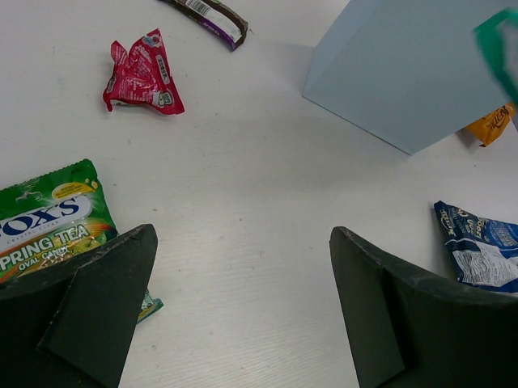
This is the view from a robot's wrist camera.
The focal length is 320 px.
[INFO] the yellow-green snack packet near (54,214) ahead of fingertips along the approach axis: 7.7 cm
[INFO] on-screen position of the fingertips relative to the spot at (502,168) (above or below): Below
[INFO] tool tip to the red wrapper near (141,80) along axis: 22.7 cm
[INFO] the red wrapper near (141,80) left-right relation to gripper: Left
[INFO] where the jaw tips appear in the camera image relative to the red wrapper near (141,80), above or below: Below
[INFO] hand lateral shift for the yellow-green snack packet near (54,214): 16.6 cm left
